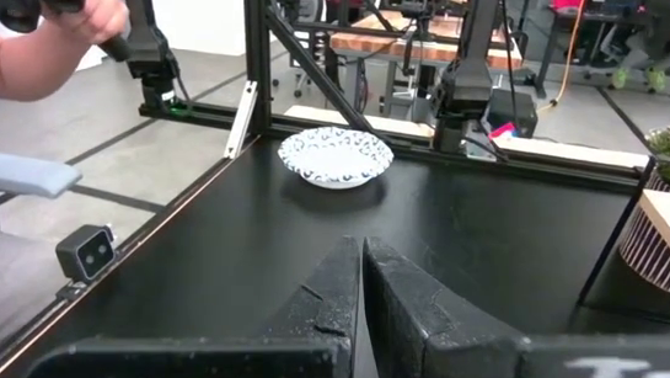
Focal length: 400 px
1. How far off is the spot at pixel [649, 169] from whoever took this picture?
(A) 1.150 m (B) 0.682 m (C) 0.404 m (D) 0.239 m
C
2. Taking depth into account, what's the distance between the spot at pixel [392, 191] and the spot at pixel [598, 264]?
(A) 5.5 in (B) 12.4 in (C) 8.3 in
B
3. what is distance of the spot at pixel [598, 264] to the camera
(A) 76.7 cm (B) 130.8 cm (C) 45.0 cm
C
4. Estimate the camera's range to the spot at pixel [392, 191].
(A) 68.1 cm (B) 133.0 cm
A
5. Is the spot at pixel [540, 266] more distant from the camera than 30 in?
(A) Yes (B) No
B
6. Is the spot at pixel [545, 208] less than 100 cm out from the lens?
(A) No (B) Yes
B
